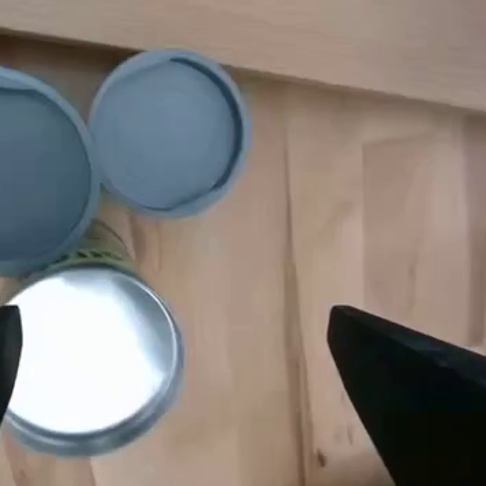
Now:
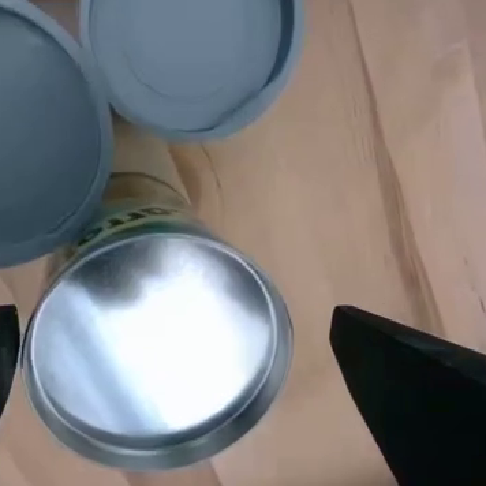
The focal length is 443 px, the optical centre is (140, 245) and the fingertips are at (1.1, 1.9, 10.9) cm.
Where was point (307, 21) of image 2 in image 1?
[252, 149]
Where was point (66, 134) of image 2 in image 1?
[63, 189]
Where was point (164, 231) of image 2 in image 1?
[114, 270]
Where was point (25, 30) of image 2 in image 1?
[51, 110]
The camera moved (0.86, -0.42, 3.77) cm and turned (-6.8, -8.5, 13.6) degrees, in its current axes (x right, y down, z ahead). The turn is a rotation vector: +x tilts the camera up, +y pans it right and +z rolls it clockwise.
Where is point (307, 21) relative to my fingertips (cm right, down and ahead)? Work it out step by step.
Match in image 1: (252, 149)
Lens distortion: small, but the parallax is too slight for a reliable depth
Depth by eye ≈ 18.1 cm
Right of the camera ≈ 6.9 cm
Down from the camera ≈ -9.3 cm
Offset = (right, down, depth) - fingertips = (6.9, -9.3, 18.1) - (1.1, 1.9, 10.9) = (5.8, -11.2, 7.2) cm
Would closing now pinch that exact spot? no
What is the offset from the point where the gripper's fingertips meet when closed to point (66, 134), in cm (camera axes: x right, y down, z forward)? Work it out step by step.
Match in image 1: (63, 189)
Lens distortion: small
Without the rotation = (63, 189) rotated by (6.8, 8.5, -13.6) degrees = (111, 149)
Disparity in x = 111 - 66 = 45 px
Pixels from centre = 111 - 140 = -29 px
Depth = (focal length * move right - pixels from centre * move ahead) / disparity = (443 * 0.86 - (-29) * 3.77) / 45 = (380.98 - (-109.33)) / 45 = 490.31 / 45 = 10.9 cm
Right of the camera = (x - centre x) * depth / focal length = (66 - 140) * 10.9 / 443 = -1.8 cm
Down from the camera = (y - centre y) * depth / focal length = (134 - 245) * 10.9 / 443 = -2.7 cm
Offset = (right, down, depth) - fingertips = (-1.8, -2.7, 10.9) - (1.1, 1.9, 10.9) = (-2.9, -4.6, 0.0) cm
Would closing now pinch that exact spot? no
